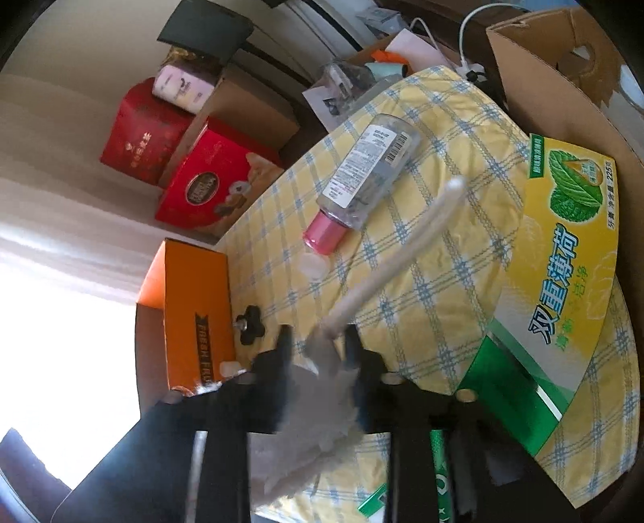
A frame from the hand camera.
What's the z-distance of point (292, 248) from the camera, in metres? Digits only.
0.245

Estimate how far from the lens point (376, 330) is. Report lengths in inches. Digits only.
6.5

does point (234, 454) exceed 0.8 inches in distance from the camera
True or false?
true

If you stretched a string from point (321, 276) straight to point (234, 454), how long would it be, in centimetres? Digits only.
17.2

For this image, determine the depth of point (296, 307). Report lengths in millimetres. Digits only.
224

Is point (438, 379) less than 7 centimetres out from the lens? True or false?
false

